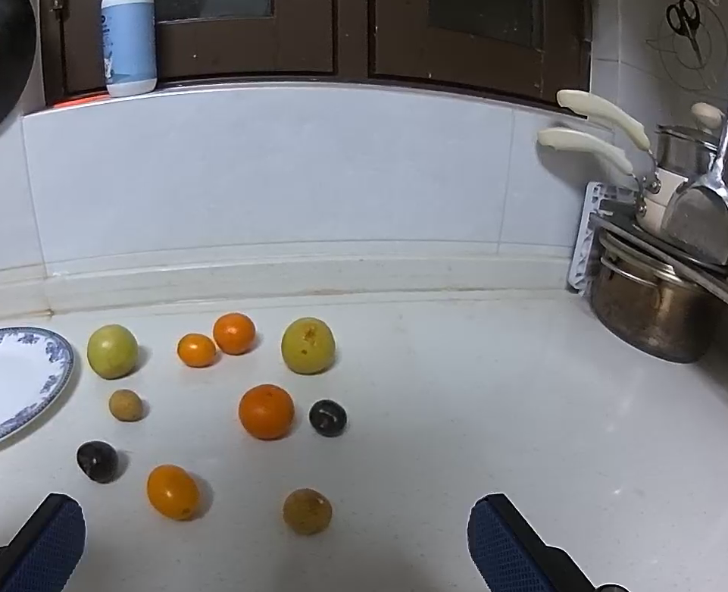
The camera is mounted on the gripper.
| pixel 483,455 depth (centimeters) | 33.3 |
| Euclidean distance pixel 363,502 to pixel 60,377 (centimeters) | 28.3 |
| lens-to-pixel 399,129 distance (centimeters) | 52.3 |
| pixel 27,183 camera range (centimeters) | 42.4 |
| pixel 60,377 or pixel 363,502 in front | pixel 363,502 |
